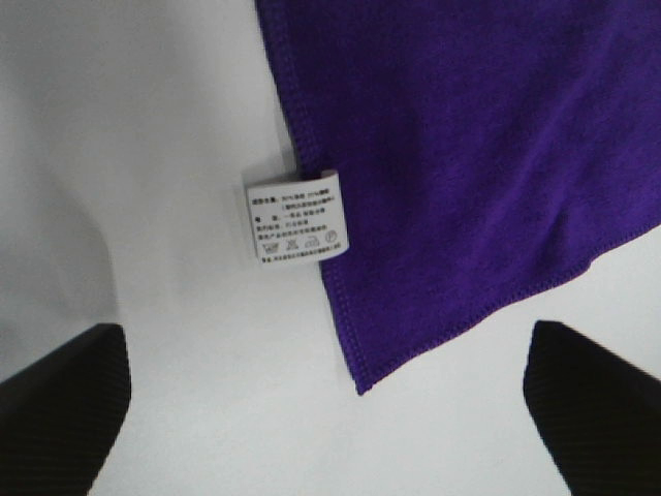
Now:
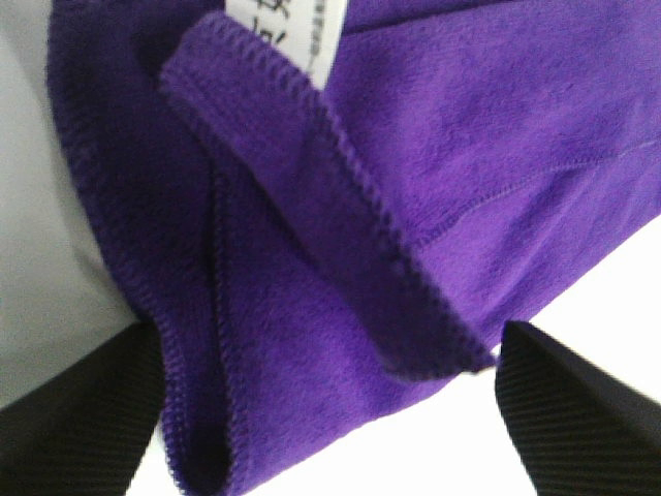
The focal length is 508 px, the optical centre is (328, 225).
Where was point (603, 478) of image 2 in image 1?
on the gripper
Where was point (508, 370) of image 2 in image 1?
on the gripper
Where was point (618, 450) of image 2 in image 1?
on the gripper
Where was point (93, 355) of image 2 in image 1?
on the gripper
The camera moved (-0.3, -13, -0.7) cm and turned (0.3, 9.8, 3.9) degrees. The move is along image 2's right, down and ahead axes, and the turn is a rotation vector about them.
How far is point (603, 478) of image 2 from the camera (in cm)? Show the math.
Match in image 1: it moves with the camera, so can't triangulate
Depth ≈ 8.0 cm
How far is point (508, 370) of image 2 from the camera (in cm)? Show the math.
Match in image 1: it moves with the camera, so can't triangulate
Depth ≈ 11.4 cm
